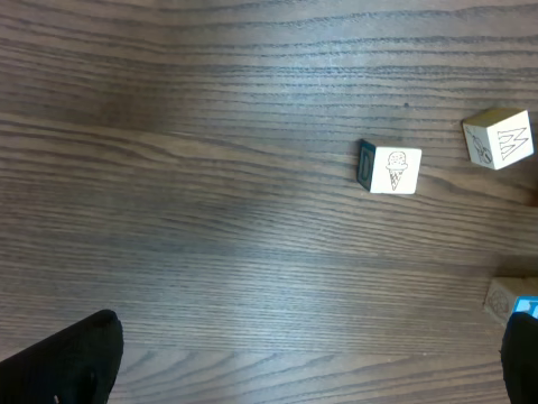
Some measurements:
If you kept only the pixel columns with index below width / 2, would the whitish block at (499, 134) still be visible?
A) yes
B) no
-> B
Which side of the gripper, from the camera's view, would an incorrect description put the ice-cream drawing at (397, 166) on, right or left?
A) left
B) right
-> A
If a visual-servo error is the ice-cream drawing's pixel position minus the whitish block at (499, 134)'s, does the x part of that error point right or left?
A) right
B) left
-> B
